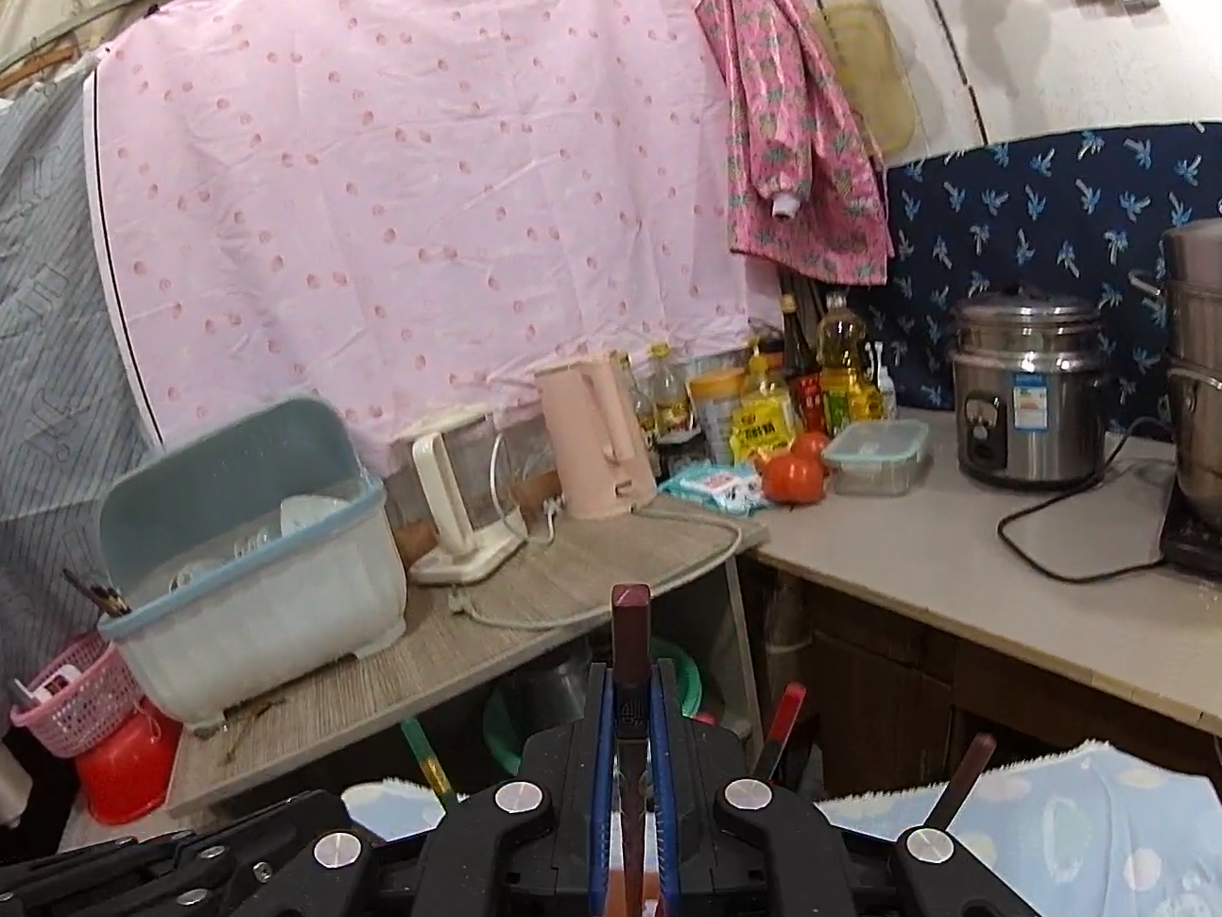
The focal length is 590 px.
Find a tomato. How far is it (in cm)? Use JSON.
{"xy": [795, 480], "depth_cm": 82.5}
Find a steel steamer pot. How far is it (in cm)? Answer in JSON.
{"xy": [1031, 361], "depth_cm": 60.4}
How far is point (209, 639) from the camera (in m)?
0.521
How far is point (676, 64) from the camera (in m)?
0.911
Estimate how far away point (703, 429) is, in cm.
101.5
